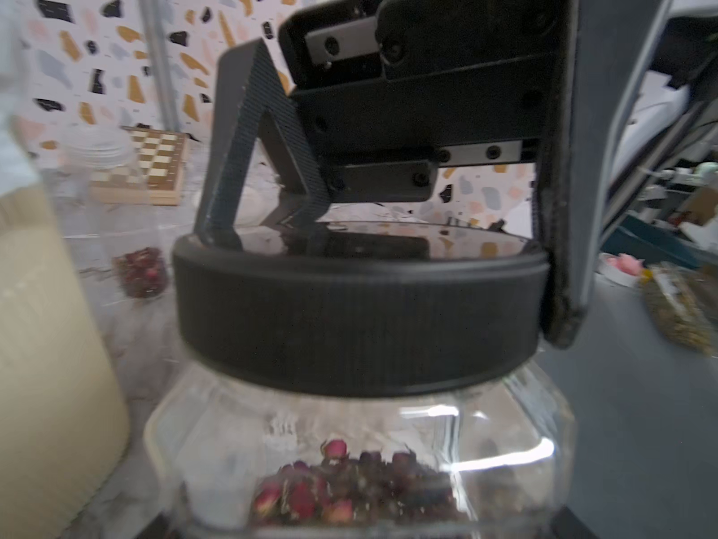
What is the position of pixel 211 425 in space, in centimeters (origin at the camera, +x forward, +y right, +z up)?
(6.3, -3.0, -3.0)

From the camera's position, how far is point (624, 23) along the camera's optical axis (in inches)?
2.59

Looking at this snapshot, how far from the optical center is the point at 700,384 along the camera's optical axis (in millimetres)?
490

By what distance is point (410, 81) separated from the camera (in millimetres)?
110

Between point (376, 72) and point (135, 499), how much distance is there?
33.8 centimetres

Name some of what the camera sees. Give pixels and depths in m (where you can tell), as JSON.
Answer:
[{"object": "lid", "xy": [352, 321]}, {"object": "tea", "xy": [352, 490], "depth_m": 0.057}, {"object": "squat jar", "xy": [362, 444], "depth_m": 0.060}]

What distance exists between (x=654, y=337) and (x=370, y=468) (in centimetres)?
76.3

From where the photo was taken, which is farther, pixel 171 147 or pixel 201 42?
pixel 201 42

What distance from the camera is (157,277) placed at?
0.38m

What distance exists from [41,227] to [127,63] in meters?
0.69

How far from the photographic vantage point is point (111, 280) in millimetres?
402

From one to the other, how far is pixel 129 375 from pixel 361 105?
1.149ft

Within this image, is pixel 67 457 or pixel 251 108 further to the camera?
pixel 67 457

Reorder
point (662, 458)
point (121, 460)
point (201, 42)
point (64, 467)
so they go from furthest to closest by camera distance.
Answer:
point (201, 42)
point (662, 458)
point (121, 460)
point (64, 467)

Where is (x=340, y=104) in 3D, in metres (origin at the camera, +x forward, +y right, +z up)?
(0.123, -0.007, 0.061)

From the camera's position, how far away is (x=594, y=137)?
0.207 feet

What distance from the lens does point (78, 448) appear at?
18.8 centimetres

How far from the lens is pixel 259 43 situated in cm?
10.3
